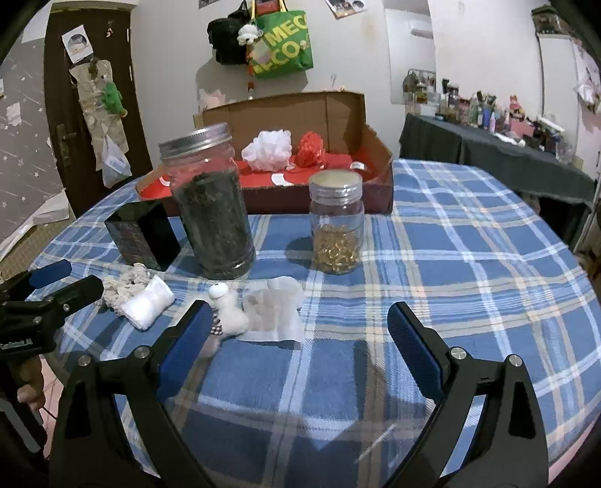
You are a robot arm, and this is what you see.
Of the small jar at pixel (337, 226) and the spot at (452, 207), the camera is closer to the small jar at pixel (337, 226).
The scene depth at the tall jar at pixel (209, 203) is 0.158 metres.
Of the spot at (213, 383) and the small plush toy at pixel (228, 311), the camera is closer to the spot at (213, 383).
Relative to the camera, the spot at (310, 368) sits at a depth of 0.125 metres.
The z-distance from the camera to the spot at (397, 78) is 0.999 metres.
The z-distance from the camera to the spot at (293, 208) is 0.268 metres.
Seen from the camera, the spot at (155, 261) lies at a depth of 0.203 metres.
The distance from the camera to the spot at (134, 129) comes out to 1.254 metres.
